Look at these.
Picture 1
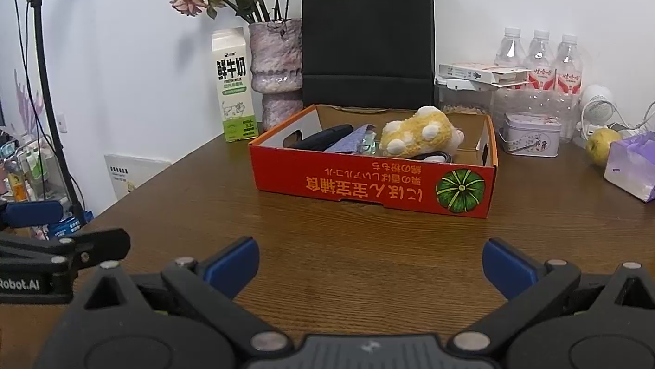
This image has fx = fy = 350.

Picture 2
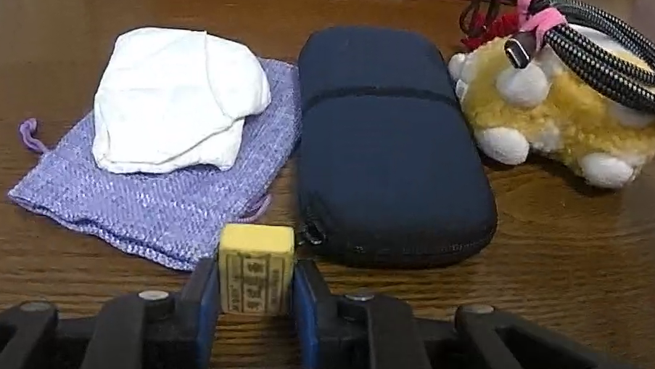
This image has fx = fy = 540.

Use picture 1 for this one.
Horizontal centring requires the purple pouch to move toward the left.
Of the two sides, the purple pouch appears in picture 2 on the left.
